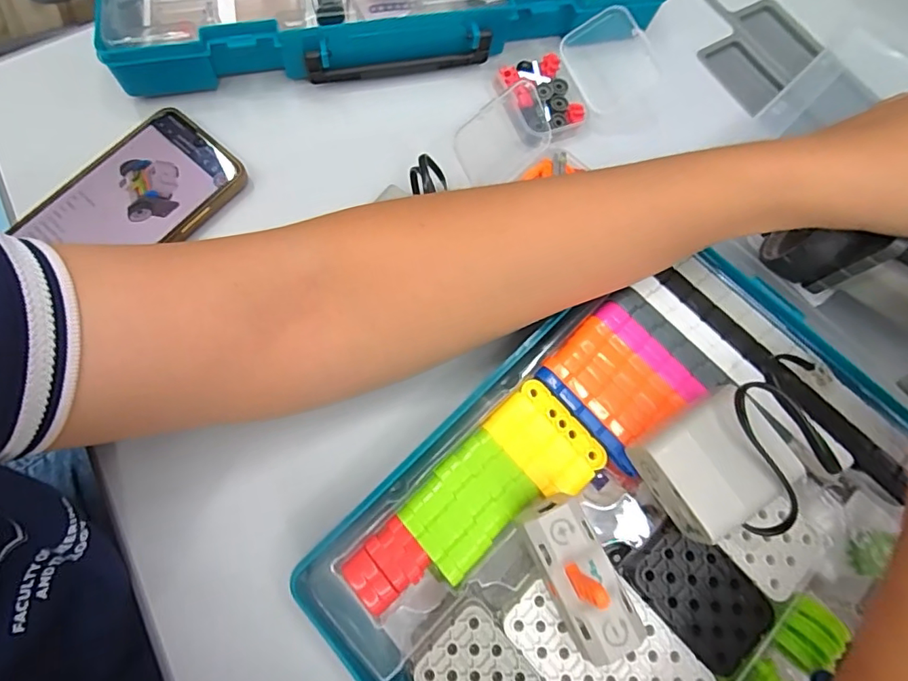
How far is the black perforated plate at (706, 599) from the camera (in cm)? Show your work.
Edge pixels: (648, 538), (754, 651)
Actual size ≈ 6.4 cm
Size in pixels = √((754 - 648)² + (651 - 538)²) = 155 px
Focal length ≈ 510 px
Depth = focal length · actual size / size in pixels = 510 · 6.4 / 155 = 21.1 cm
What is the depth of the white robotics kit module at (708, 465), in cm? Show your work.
Edge pixels: (690, 409), (769, 525)
Actual size ≈ 6.0 cm
Size in pixels = √((769 - 690)² + (525 - 409)²) = 140 px
Depth = focal length · actual size / size in pixels = 510 · 6.0 / 140 = 21.9 cm
